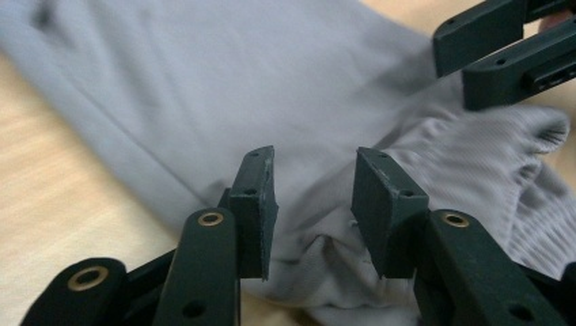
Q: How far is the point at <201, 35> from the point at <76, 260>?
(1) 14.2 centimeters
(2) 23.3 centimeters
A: 1
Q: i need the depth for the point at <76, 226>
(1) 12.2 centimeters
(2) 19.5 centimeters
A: 1
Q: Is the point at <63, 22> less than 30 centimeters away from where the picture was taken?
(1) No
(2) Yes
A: 2
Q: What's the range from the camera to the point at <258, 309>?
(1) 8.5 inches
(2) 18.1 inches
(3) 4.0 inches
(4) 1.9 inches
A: 3
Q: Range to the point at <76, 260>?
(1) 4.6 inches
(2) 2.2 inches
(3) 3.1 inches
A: 1
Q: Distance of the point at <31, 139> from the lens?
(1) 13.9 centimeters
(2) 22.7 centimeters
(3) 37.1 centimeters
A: 1
